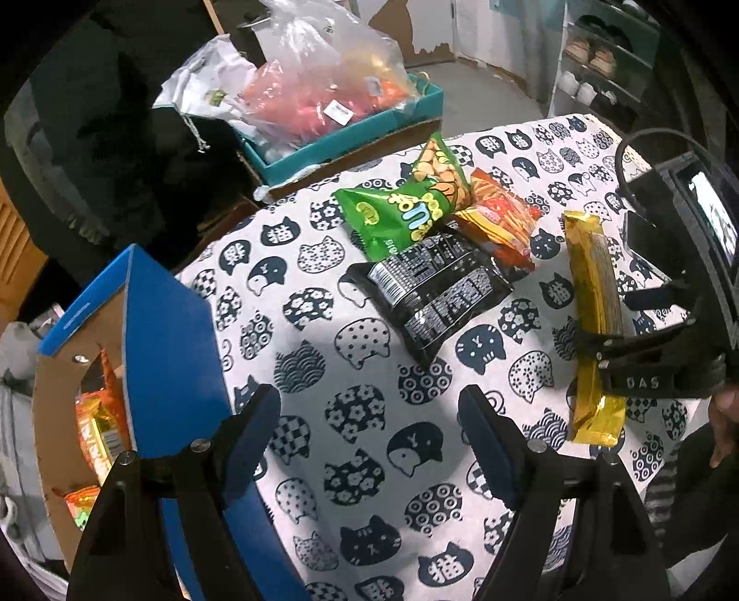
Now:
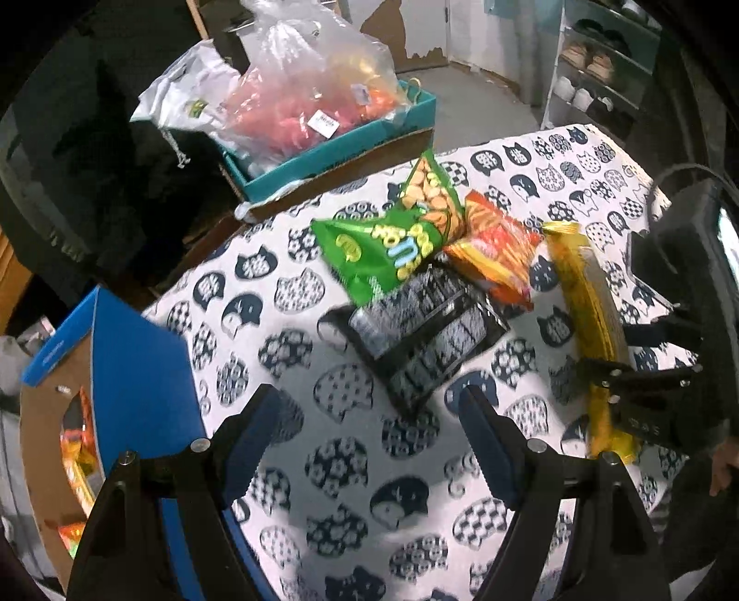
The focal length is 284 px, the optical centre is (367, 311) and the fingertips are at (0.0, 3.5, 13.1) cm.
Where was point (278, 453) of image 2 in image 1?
[299, 400]
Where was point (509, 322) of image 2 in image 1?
[513, 284]
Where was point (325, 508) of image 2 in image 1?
[344, 453]
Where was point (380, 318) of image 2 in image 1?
[397, 270]
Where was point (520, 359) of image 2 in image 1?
[525, 317]
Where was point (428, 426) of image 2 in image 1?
[441, 374]
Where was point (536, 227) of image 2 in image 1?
[537, 203]
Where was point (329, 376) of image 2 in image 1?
[349, 327]
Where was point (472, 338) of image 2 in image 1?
[480, 293]
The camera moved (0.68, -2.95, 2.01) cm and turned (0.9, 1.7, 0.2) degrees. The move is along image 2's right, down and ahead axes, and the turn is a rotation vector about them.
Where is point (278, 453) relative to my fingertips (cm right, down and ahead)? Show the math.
In image 1: (299, 400)
Lens distortion: too large to triangulate
Estimated depth ≈ 16.7 cm
Right of the camera ≈ -6.0 cm
Down from the camera ≈ 9.5 cm
From the fingertips = (right, down, depth) − fingertips = (-6.0, 9.5, 16.7) − (0.0, 3.5, 13.1) = (-6.0, 6.0, 3.6) cm
Between the fingers? no
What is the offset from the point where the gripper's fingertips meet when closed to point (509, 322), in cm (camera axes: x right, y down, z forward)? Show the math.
In image 1: (513, 284)
Lens distortion: too large to triangulate
Estimated depth ≈ 20.8 cm
Right of the camera ≈ 11.4 cm
Down from the camera ≈ 0.9 cm
From the fingertips = (right, down, depth) − fingertips = (11.4, 0.9, 20.8) − (0.0, 3.5, 13.1) = (11.4, -2.6, 7.7) cm
Between the fingers? no
